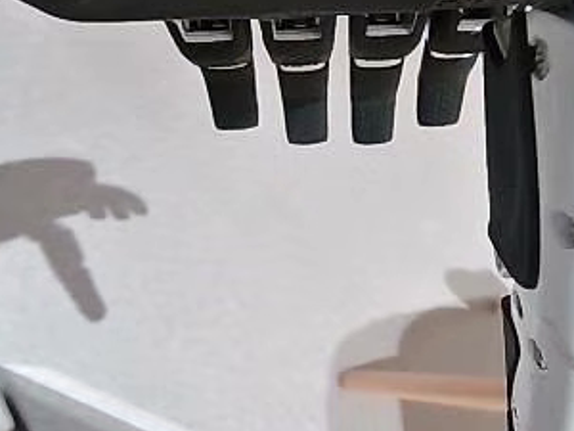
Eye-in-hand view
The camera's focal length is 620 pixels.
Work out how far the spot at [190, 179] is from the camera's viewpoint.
715 mm
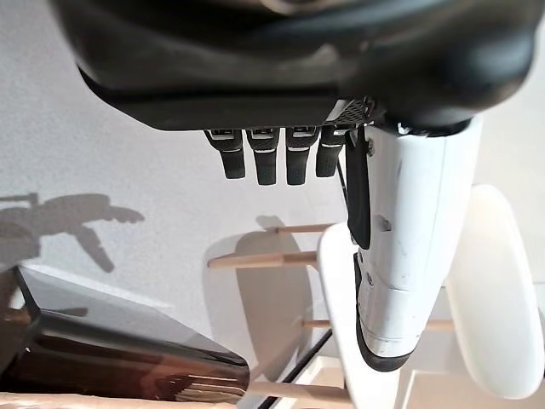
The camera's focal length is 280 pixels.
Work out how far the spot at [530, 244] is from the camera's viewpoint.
1152 mm
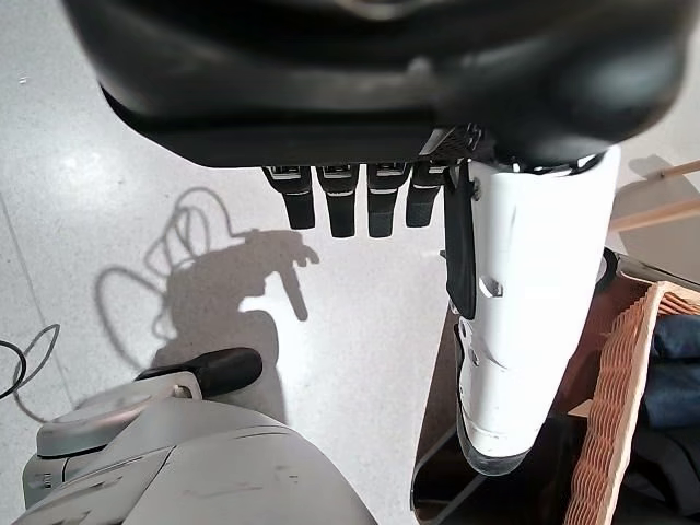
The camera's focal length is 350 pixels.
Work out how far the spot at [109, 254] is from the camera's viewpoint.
589 mm
